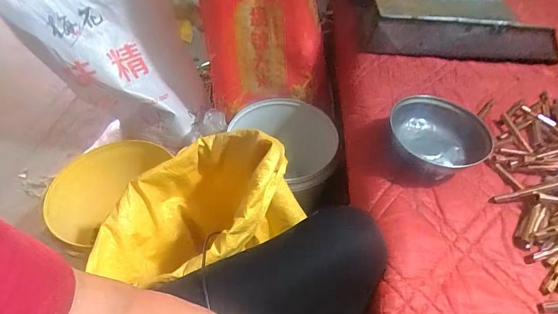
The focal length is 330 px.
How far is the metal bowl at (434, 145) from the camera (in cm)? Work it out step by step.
Edges: (389, 139), (492, 139)
Real size ≈ 15.4 cm
Size in the image = 492 - 389 = 103 px
Distance from the camera = focal length · real size / size in the image = 330 · 15.4 / 103 = 49.3 cm
